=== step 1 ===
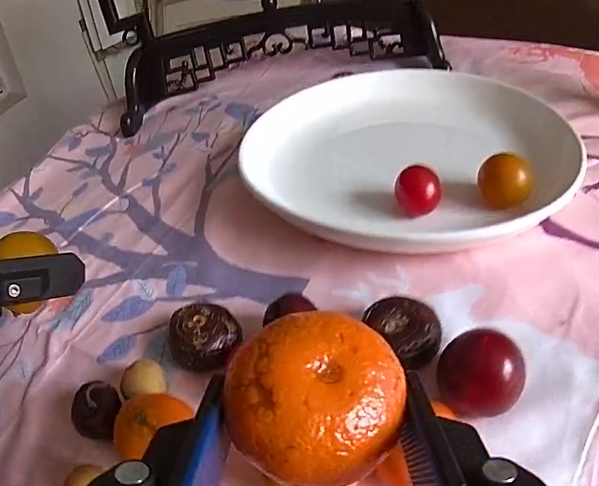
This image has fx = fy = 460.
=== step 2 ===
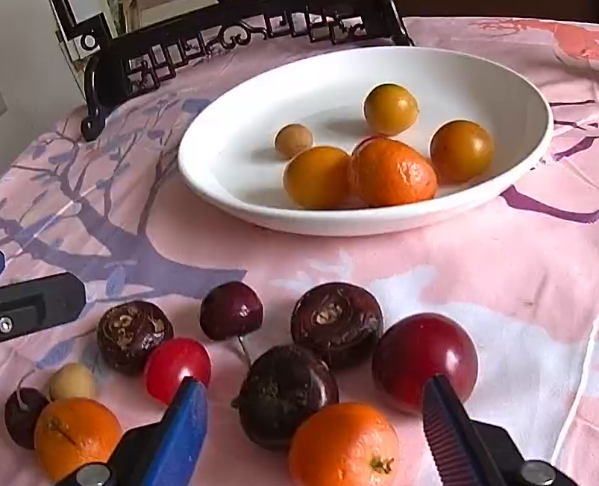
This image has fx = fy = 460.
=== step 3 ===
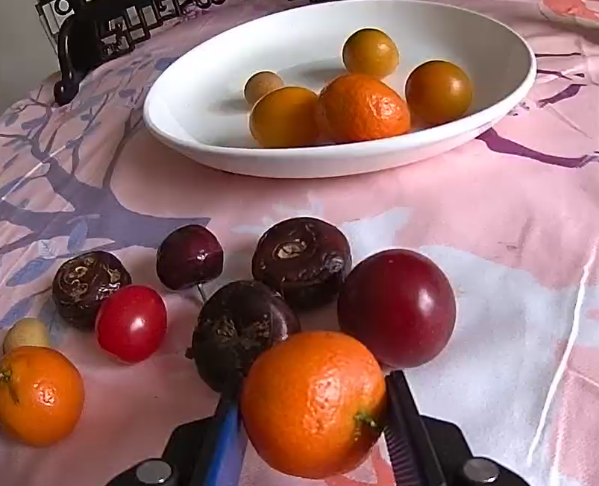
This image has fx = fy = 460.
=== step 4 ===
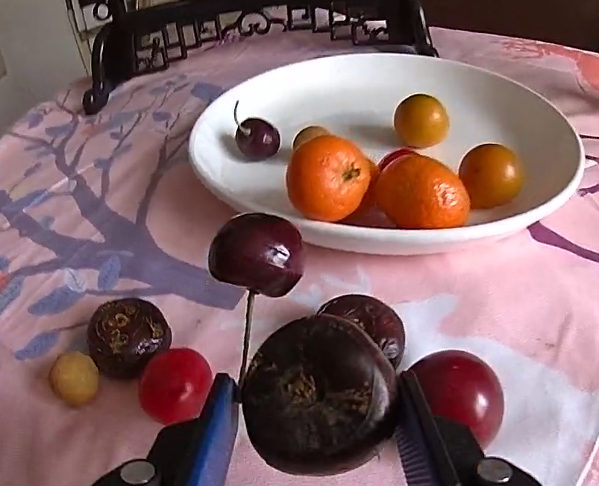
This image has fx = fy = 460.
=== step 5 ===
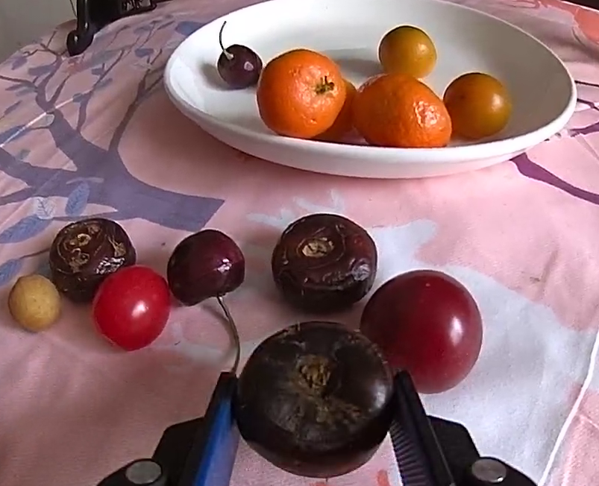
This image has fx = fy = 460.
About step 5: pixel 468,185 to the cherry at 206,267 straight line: 13cm
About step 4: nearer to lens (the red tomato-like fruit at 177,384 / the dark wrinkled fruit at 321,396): The dark wrinkled fruit
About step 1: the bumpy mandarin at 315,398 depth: 9cm
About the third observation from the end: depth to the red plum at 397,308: 14cm
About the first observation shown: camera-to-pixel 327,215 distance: 31cm
